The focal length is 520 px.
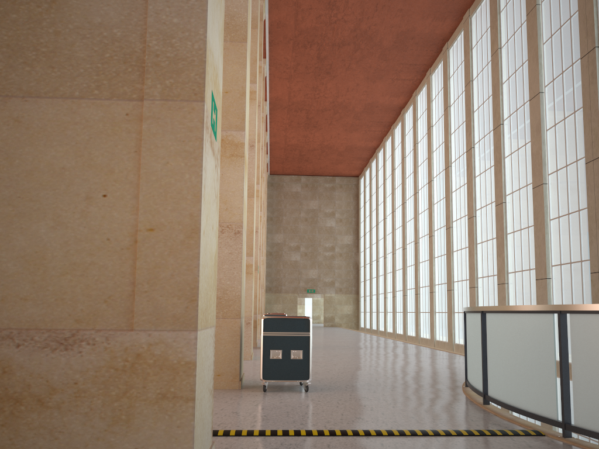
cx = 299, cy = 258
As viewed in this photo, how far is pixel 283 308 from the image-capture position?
58228mm

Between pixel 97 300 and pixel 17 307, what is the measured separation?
0.68 meters

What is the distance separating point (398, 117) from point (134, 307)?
132 ft

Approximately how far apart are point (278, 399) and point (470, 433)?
386 cm

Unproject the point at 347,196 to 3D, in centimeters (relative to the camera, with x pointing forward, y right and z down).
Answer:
(5997, 559, -715)

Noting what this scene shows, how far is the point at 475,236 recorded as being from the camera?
25516mm

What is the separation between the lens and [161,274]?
4.52m

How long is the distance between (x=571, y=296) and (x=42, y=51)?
17437 mm

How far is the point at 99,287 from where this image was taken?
4511 millimetres

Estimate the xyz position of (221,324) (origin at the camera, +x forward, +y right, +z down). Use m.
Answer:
(11.01, -1.65, 1.40)

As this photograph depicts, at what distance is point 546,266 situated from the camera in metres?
18.8

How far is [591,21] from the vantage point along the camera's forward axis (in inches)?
643

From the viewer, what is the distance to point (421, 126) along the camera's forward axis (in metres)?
35.5

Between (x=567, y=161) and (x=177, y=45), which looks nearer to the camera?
(x=177, y=45)

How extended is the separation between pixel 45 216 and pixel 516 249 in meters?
20.2

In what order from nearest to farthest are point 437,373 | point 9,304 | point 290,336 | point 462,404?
point 9,304 → point 462,404 → point 290,336 → point 437,373

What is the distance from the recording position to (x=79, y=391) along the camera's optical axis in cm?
438

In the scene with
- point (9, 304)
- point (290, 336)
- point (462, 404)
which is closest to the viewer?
point (9, 304)

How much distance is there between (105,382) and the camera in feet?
14.4

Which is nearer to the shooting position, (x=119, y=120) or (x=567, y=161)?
(x=119, y=120)

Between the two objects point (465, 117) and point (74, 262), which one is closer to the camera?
point (74, 262)

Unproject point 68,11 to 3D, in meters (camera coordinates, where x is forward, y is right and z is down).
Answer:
(4.75, -2.12, -2.26)

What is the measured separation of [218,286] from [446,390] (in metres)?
5.33
